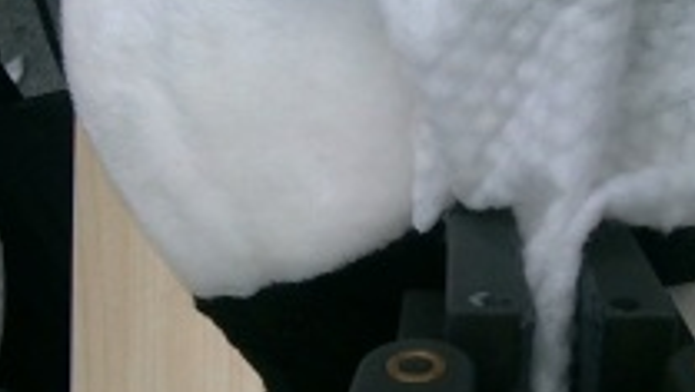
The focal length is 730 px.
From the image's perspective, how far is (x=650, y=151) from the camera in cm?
8.9

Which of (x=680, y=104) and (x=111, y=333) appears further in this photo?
(x=111, y=333)

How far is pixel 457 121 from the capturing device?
9.3cm

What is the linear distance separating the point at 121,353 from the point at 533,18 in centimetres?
21.7

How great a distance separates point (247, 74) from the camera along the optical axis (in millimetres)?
105

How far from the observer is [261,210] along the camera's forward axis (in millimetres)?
113

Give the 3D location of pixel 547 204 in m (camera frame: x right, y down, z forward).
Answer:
(0.026, 0.001, 0.091)

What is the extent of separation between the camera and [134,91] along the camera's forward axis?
0.112m

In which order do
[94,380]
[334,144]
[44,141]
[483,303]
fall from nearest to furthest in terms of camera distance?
[483,303] < [334,144] < [94,380] < [44,141]

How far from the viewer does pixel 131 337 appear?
0.266m

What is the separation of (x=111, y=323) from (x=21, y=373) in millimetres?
141

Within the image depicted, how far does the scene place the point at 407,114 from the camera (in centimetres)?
9.9

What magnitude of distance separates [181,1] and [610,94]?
6.0 centimetres

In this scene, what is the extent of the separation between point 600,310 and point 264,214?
56 mm

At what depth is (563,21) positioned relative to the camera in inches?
3.41

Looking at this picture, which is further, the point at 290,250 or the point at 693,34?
the point at 290,250

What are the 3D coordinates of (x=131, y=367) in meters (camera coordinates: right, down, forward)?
(-0.073, 0.059, 0.261)

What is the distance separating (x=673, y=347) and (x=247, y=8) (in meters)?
0.071

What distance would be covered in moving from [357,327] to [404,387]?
6.1 cm

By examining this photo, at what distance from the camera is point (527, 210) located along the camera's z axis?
0.093 m

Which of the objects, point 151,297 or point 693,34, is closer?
point 693,34

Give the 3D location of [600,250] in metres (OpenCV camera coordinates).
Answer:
(0.031, 0.007, 0.086)

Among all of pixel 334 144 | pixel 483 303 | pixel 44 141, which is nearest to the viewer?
pixel 483 303
